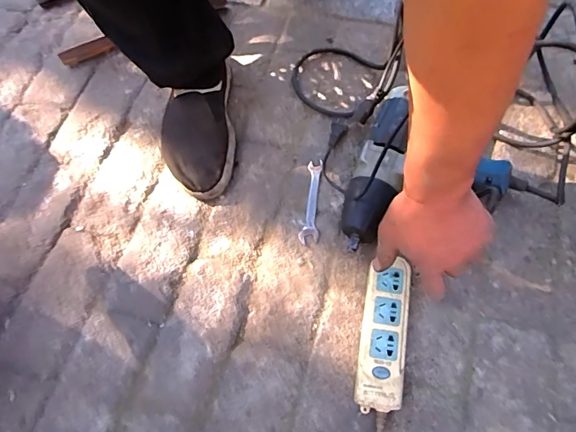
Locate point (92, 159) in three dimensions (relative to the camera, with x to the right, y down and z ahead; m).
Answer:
(-0.315, -0.092, 0.697)

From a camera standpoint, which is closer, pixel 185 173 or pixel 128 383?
pixel 128 383

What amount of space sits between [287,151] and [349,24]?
29.6cm

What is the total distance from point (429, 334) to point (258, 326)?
227mm

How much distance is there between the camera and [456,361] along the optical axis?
48.1cm

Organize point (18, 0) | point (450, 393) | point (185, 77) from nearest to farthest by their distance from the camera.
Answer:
point (450, 393), point (185, 77), point (18, 0)

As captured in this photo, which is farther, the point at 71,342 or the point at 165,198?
the point at 165,198

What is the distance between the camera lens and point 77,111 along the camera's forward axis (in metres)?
0.738

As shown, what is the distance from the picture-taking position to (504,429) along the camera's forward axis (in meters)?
0.443

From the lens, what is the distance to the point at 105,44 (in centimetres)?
79.5

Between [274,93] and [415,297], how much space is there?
41.8 cm

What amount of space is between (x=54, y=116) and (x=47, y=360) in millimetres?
409

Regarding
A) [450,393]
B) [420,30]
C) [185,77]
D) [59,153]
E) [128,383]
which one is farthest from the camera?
[59,153]

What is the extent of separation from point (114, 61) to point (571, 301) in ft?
2.778

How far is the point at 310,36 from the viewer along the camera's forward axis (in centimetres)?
74.2

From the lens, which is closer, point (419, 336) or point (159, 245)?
point (419, 336)

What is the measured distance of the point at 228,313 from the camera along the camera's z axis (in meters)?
0.550

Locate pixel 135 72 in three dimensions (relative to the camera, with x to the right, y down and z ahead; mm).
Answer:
(-270, -259, 759)

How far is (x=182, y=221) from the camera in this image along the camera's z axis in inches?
24.44

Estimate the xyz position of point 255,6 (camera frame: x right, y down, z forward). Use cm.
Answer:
(-6.1, -40.6, 78.9)

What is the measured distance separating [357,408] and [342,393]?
2.4 centimetres

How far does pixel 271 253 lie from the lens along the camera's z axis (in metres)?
0.580

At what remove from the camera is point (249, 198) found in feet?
2.034
